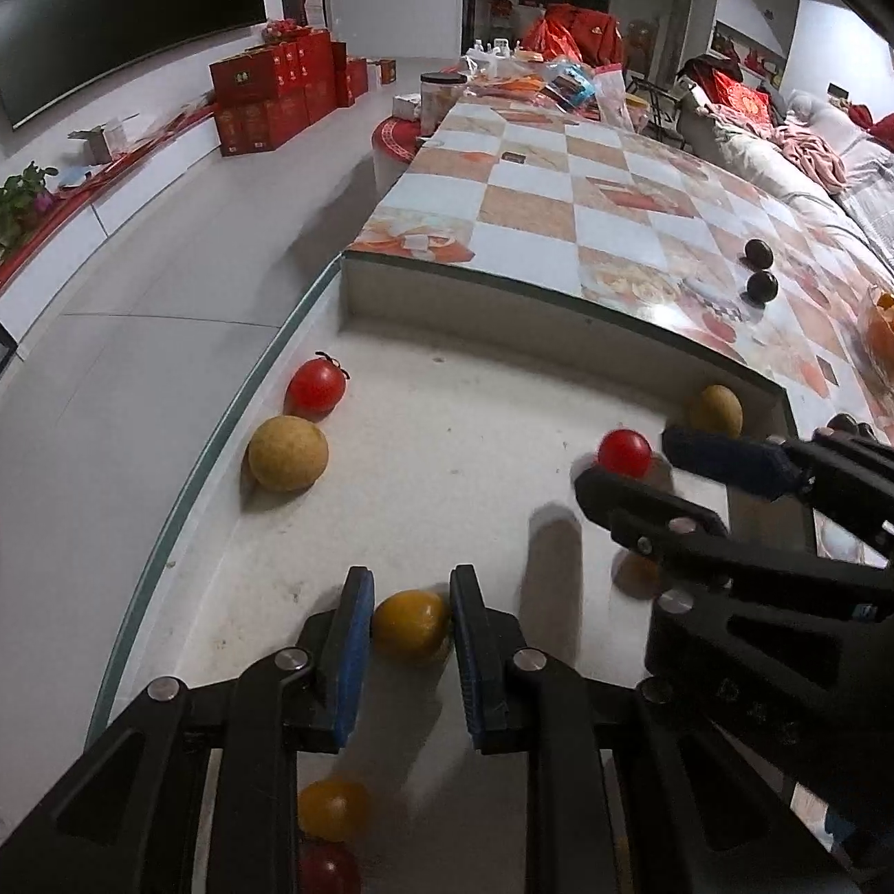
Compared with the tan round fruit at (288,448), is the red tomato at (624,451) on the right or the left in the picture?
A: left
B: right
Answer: B
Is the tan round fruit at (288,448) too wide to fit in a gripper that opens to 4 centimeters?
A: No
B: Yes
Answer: A
